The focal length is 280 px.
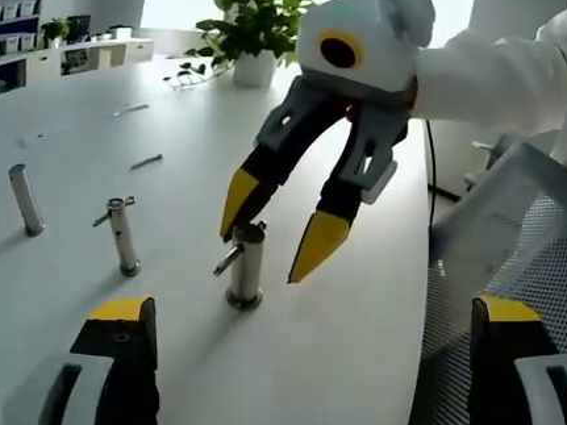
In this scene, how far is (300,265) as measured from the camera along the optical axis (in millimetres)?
162

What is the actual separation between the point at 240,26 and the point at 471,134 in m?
2.150

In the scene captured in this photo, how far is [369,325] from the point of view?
19.6cm

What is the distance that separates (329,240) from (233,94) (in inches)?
26.15

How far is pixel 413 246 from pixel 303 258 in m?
0.181

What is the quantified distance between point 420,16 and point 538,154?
21.1 cm

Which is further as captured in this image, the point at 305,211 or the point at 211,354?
the point at 305,211

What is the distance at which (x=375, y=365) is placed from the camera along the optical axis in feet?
0.547

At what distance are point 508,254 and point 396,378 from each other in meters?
0.172

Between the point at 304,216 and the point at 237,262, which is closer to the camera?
the point at 237,262

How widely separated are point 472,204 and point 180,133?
1.429ft

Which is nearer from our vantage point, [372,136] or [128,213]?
[372,136]

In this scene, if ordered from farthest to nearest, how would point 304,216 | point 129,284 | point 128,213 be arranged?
point 304,216
point 128,213
point 129,284

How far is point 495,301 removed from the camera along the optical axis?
0.281 ft

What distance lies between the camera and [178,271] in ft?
0.680

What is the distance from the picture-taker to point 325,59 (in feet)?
0.476

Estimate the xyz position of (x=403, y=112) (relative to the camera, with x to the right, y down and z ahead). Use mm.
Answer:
(79, -66, 164)

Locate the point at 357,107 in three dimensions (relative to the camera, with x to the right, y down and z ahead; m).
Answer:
(0.050, -0.072, 0.176)

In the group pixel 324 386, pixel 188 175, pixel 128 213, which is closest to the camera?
pixel 324 386

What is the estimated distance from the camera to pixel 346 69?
14.4cm

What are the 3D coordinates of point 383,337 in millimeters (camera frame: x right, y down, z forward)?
(73, 97, 187)

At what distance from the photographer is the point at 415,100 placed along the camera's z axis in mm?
179

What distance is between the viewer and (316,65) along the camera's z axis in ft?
0.507
